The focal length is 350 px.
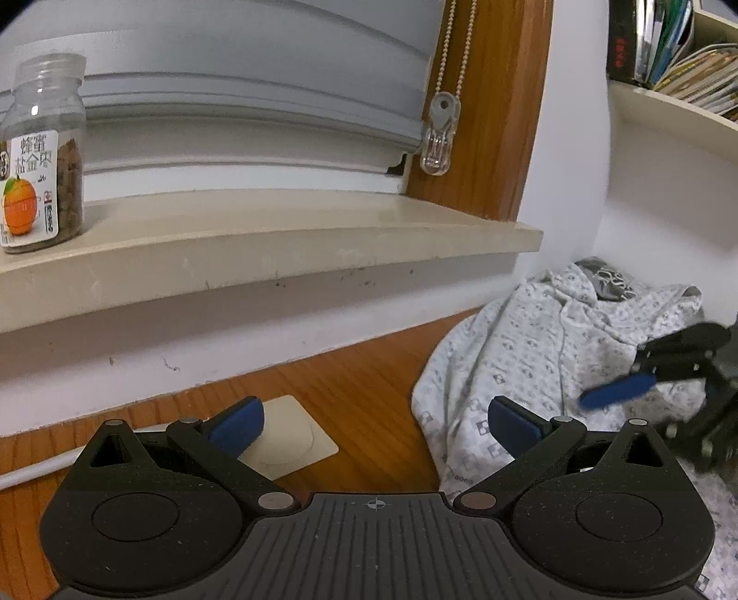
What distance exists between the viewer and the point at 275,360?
244 millimetres

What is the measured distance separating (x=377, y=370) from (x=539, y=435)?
0.177 metres

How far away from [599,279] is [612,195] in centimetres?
32.3

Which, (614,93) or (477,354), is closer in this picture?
(477,354)

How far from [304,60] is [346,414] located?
27.4 cm

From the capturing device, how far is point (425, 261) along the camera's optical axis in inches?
12.40

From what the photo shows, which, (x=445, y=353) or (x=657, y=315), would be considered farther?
(x=657, y=315)

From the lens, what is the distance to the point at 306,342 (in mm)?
258

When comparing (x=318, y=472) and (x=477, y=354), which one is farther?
(x=477, y=354)

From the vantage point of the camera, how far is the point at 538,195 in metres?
0.429

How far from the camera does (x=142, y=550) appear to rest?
0.038 m

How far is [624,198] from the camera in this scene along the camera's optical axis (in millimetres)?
696

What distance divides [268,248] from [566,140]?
50.8 cm

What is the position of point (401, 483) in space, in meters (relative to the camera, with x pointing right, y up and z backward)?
(0.013, -0.091, -0.171)

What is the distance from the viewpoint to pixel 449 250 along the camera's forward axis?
264 mm

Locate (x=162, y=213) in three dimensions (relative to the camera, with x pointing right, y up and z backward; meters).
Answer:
(-0.122, 0.058, -0.160)

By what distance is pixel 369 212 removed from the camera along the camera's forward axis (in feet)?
0.801

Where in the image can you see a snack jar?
(42, 157)
